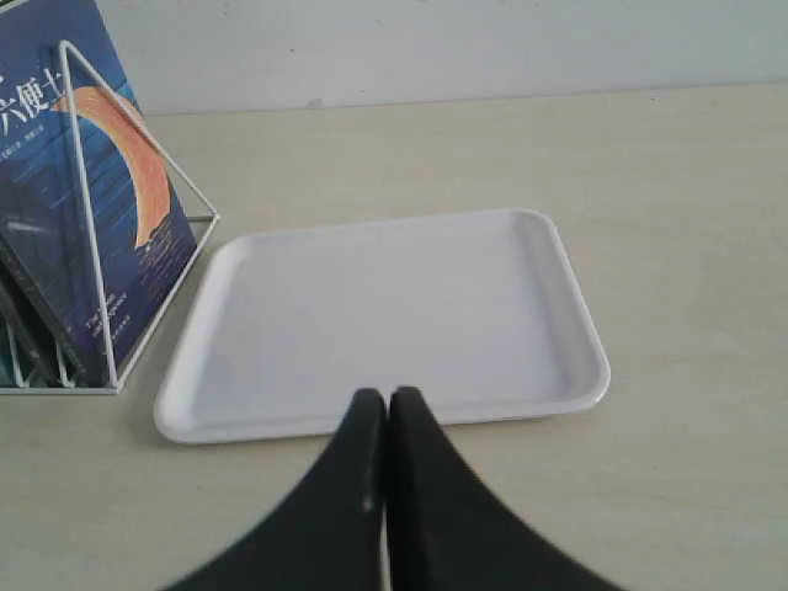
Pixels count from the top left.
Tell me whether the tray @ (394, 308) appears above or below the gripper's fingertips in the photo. above
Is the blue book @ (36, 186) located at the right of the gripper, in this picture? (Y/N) N
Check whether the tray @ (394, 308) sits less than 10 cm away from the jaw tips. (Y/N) N
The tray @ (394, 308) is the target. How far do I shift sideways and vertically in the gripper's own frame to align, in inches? right: 0.2 in, down: 3.7 in
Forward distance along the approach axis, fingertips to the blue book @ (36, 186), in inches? 9.3 in
